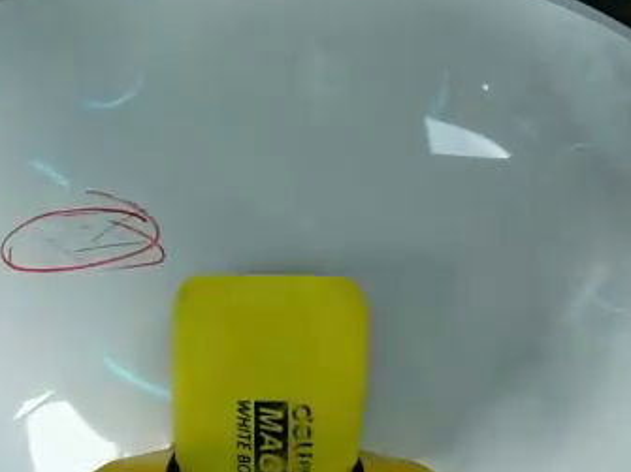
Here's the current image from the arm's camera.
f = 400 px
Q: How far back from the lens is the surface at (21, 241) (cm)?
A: 11.4 centimeters.
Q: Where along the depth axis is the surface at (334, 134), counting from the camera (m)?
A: That's 0.137 meters.
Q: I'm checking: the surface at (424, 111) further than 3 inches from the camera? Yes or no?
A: Yes.
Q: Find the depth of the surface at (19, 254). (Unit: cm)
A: Close to 11.3 centimeters.
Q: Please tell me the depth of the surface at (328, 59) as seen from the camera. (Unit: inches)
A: I'd say 5.7 inches.
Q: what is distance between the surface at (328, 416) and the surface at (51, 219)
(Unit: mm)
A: About 113 millimeters apart.
